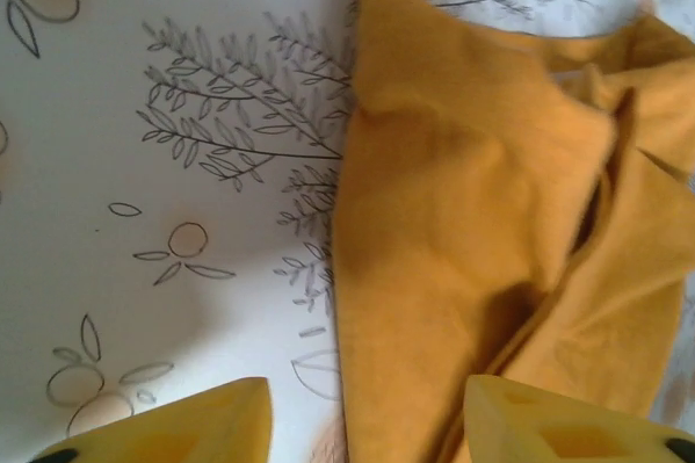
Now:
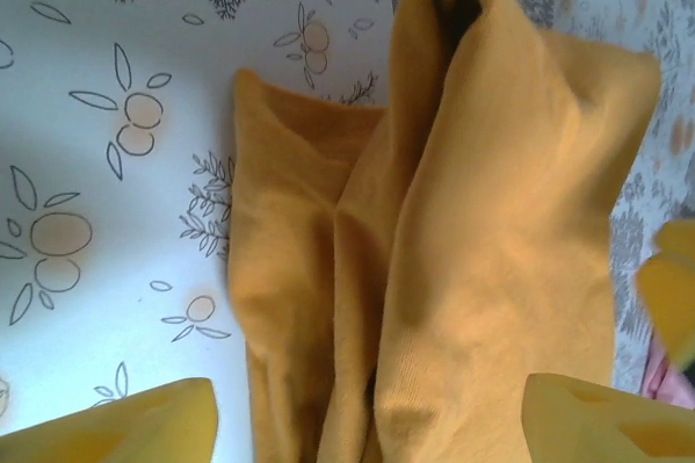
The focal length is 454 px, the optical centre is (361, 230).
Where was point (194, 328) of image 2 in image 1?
[182, 267]
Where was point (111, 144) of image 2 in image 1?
[13, 4]
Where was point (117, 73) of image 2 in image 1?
out of view
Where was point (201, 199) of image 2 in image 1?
[164, 86]
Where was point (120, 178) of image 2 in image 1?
[36, 54]
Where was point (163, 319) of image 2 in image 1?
[135, 255]
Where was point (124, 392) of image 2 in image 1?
[97, 356]
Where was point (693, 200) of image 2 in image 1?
out of view
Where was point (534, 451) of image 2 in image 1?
on the gripper
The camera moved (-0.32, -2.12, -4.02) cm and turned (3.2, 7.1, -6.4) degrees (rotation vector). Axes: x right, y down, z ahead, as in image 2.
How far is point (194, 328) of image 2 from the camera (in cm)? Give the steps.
Match in image 1: (182, 267)
Lens distortion: small
Without the rotation = (182, 267) rotated by (-3.2, -7.1, 6.4) degrees = (107, 271)
Disparity in x = 107 - 194 = -87 px
Pixels from centre = 107 - 361 = -254 px
Depth = (focal length × move right - pixels from centre × move ahead) / disparity = (454 × (-0.32) - (-254) × (-4.02)) / (-87) = (-145.28 - 1021.08) / (-87) = -1166.36 / (-87) = 13.4 cm
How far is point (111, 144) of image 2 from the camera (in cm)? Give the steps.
Match in image 1: (13, 4)
Lens distortion: small
Without the rotation = (13, 4) rotated by (-3.2, -7.1, 6.4) degrees = (-44, -30)
Disparity in y = -30 - 144 = -174 px
Pixels from centre = -30 - 230 = -260 px
Depth = (focal length × move down - pixels from centre × move ahead) / disparity = (454 × (-2.12) - (-260) × (-4.02)) / (-174) = (-962.48 - 1045.2) / (-174) = -2007.68 / (-174) = 11.5 cm
